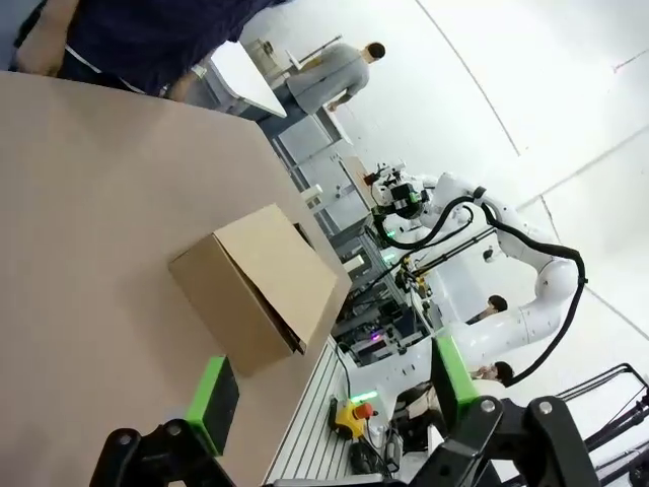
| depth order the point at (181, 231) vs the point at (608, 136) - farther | The point at (608, 136) |
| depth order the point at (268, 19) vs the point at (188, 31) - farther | The point at (268, 19) |
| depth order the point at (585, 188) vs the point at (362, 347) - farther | The point at (585, 188) |
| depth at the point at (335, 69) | 2.83 m |
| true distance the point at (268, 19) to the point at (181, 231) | 4.73 m |
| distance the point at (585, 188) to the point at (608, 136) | 0.72 m |
